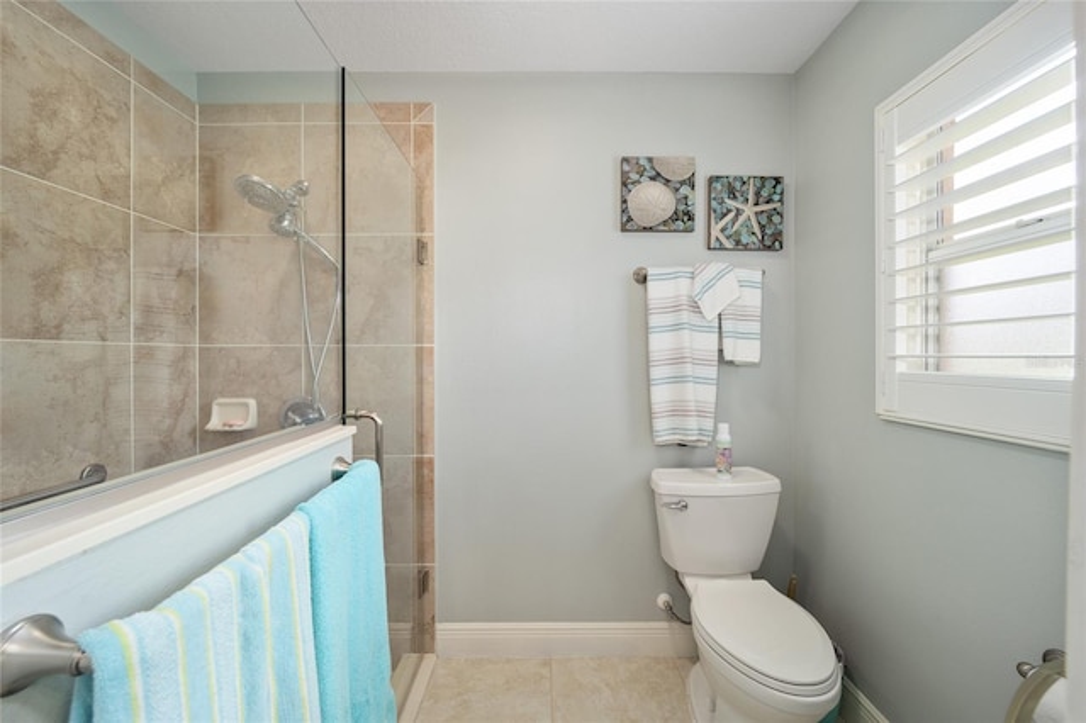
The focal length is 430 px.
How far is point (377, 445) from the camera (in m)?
1.208
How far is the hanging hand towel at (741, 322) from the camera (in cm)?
162.0
